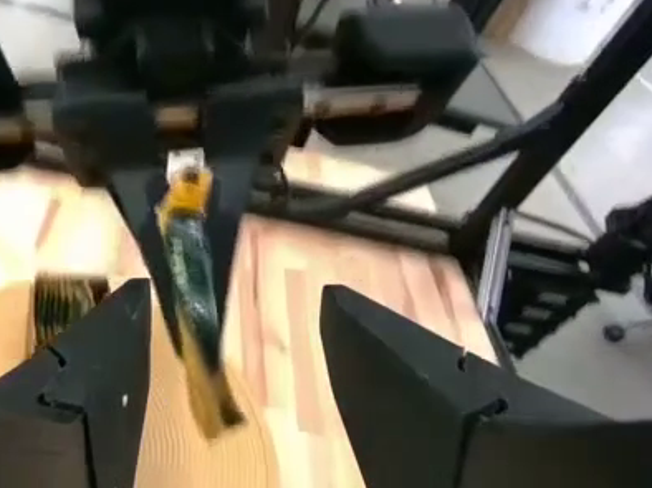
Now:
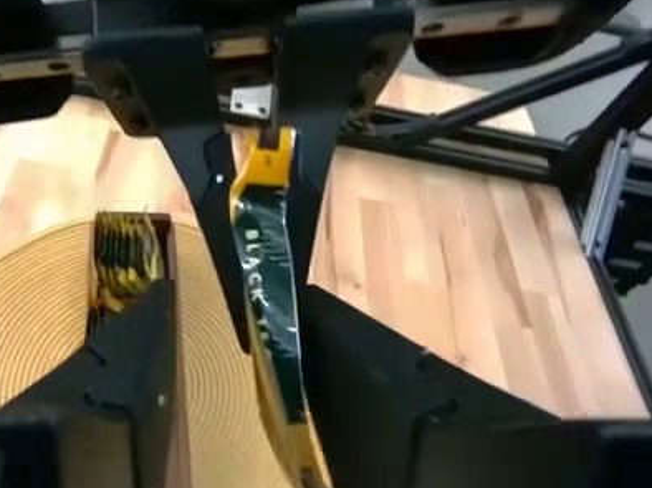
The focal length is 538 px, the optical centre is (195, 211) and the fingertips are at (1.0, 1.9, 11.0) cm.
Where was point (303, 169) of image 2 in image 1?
[223, 207]
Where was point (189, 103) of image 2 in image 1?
[135, 152]
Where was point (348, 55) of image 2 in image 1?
[256, 121]
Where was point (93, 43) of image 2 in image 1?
[62, 105]
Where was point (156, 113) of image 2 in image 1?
[108, 161]
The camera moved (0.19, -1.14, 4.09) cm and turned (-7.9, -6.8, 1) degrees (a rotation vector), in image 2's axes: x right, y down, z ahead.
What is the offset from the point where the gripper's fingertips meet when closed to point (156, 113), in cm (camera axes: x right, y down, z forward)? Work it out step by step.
Match in image 1: (108, 161)
Lens distortion: too large to triangulate
Depth by eye ≈ 13.2 cm
Right of the camera = (x - centre x) * depth / focal length = (156 - 195) * 13.2 / 538 = -1.0 cm
Down from the camera = (y - centre y) * depth / focal length = (113 - 211) * 13.2 / 538 = -2.4 cm
From the fingertips = (right, down, depth) - fingertips = (-1.0, -2.4, 13.2) - (1.0, 1.9, 11.0) = (-2.0, -4.3, 2.2) cm
Would closing now pinch that exact spot? no
